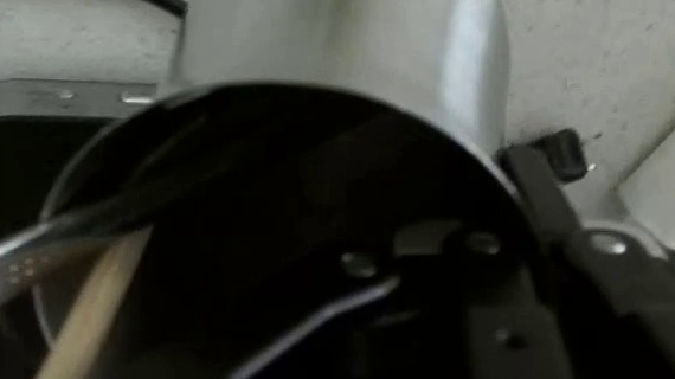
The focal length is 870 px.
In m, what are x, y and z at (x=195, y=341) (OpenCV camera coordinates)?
(-0.017, 0.018, 0.105)

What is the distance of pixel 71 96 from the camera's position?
340mm

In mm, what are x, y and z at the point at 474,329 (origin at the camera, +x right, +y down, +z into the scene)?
(16, 16, 101)

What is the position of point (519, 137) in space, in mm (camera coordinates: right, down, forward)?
(90, -26, 430)

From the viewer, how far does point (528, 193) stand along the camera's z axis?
0.482 ft

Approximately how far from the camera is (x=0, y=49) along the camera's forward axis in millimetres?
343

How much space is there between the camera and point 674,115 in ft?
1.44

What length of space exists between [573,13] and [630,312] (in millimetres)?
305

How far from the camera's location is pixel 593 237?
0.429 feet

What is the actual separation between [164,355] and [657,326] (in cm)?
5.7

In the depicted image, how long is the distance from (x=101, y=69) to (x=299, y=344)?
277 mm

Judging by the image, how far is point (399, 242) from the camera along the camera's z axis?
138mm

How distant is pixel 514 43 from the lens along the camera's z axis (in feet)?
1.28

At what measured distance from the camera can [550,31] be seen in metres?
0.39

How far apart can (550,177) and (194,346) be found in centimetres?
7.8

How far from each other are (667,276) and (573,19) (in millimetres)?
289

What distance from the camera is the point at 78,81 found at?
0.35 metres

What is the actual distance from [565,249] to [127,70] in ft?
0.88
